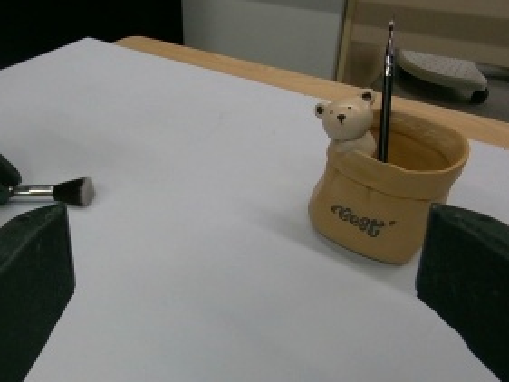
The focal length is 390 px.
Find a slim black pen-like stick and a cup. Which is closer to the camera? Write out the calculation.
Slim black pen-like stick: at (384, 129), depth ≈ 25.6 cm
Cup: at (374, 196), depth ≈ 22.8 cm
Compare the depths: 22.8 < 25.6
Answer: cup
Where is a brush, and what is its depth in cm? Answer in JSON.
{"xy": [75, 191], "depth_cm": 31.4}
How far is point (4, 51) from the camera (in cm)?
126.8
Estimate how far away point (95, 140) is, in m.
0.399
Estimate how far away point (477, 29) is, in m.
1.154
